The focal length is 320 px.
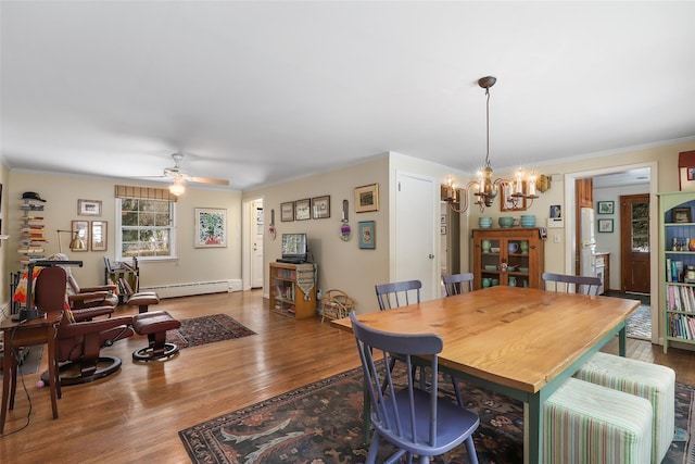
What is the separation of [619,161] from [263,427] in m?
4.80

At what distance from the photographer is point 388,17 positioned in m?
1.59

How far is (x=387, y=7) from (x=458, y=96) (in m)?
1.16

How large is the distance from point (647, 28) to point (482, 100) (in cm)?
99

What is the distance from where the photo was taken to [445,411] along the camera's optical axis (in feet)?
4.88

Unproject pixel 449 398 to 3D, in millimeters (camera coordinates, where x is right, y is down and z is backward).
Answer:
(785, 1284, -2451)

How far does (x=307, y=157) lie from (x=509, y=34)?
117 inches

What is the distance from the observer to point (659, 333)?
11.7 ft

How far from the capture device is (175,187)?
3.87 m

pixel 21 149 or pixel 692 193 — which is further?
pixel 21 149

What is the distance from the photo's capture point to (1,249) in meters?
4.42

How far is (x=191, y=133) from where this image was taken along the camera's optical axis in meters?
3.32

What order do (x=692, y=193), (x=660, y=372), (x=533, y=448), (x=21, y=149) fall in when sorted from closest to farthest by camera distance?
(x=533, y=448), (x=660, y=372), (x=692, y=193), (x=21, y=149)

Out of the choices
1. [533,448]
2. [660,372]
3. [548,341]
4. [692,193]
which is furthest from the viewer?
[692,193]

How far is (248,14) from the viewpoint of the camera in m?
1.56

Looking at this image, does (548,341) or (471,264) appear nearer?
(548,341)

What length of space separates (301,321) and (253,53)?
3.72m

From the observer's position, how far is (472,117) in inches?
114

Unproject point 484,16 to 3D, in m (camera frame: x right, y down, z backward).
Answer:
(0.68, -1.07, -1.58)

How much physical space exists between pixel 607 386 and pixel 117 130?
4557 millimetres

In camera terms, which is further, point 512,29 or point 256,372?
point 256,372

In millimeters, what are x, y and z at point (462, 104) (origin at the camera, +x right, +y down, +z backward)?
(944, -1047, -2613)

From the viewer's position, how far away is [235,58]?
1.94 metres
